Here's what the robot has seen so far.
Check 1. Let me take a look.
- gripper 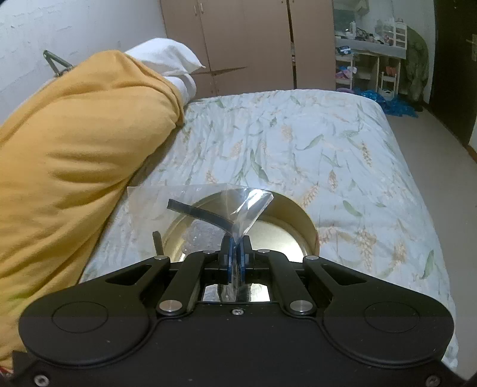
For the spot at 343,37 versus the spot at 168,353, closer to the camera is the spot at 168,353.
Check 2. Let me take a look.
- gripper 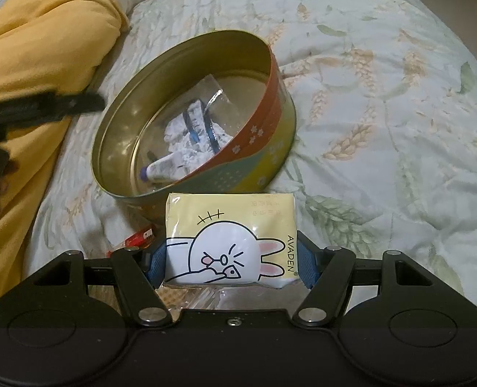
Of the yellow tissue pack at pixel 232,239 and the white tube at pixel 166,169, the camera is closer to the yellow tissue pack.
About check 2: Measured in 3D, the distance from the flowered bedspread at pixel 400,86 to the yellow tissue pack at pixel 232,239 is 24.3 cm.
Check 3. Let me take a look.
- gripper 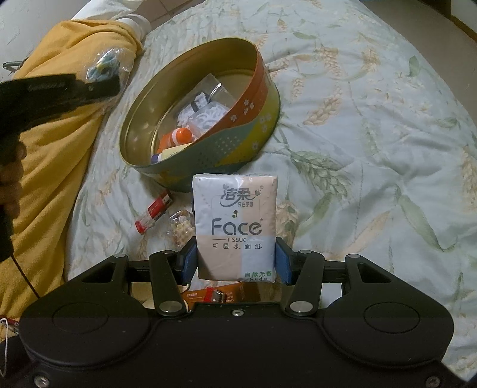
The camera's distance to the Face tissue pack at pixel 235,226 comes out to 12.1 cm.
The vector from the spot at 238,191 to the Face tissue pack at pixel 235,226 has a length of 2.0 cm.
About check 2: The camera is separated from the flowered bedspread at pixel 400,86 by 22.3 cm.
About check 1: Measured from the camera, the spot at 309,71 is 113.8 cm away.
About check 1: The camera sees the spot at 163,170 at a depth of 52.9 cm.
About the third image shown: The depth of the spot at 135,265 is 9.1 cm.
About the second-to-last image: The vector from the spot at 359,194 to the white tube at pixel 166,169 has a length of 20.2 cm.
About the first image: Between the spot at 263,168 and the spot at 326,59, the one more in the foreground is the spot at 263,168.
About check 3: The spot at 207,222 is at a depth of 12.2 cm.
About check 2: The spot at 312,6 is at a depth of 31.3 cm.
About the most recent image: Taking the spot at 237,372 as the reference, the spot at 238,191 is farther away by 8.1 cm.
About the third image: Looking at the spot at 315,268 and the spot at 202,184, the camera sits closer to the spot at 315,268.
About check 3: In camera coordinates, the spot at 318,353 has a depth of 4.0 cm.
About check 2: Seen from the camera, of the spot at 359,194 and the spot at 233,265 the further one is the spot at 359,194.
